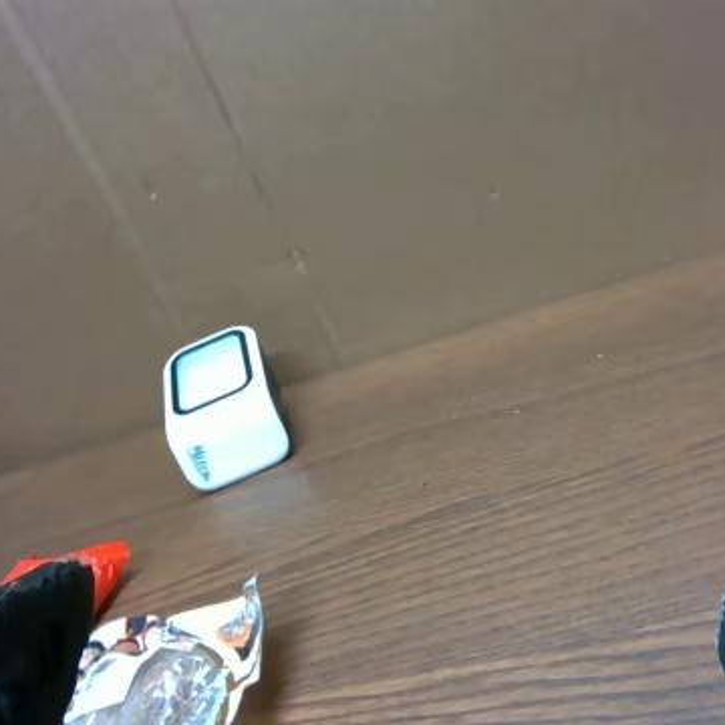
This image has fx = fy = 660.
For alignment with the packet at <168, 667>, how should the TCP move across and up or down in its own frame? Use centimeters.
11.3 cm left; 19.4 cm down
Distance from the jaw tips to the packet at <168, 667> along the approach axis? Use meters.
0.150 m
